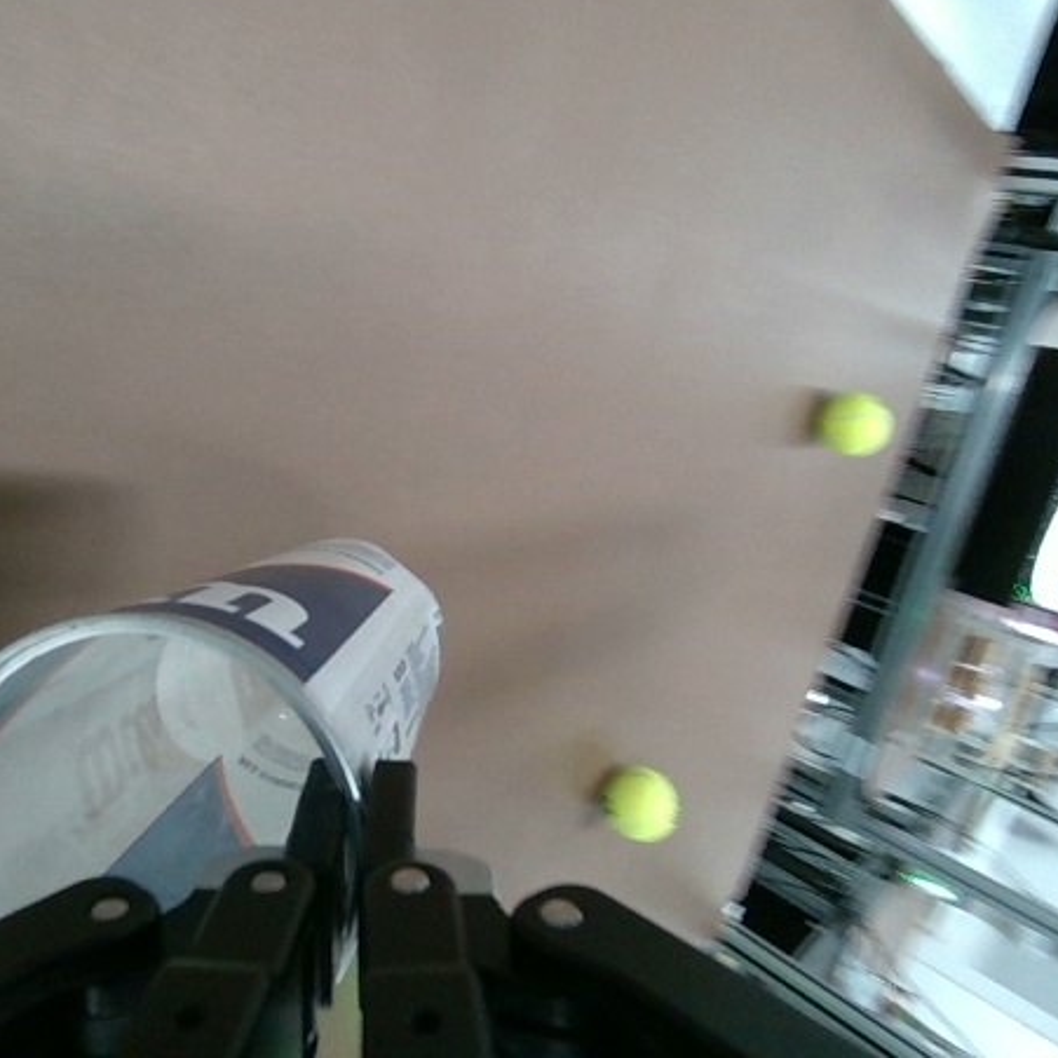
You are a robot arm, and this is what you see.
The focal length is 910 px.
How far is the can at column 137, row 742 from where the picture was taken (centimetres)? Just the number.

20.7

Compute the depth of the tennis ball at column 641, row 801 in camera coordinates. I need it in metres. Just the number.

0.848

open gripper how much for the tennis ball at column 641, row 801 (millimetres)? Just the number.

71

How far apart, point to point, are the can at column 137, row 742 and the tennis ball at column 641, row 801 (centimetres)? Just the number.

73.2

